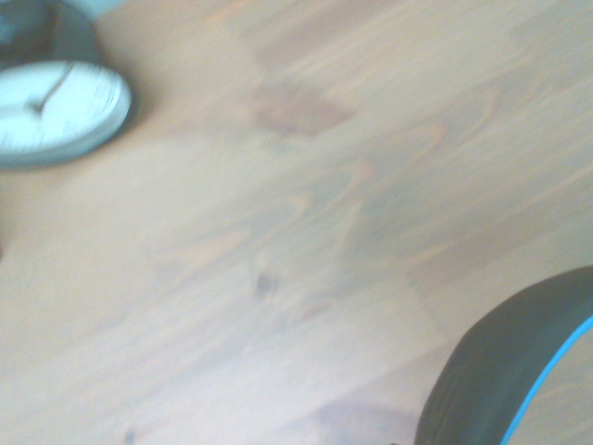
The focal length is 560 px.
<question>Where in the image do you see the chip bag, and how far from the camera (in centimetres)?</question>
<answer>I don't see any chip bag in this image.</answer>
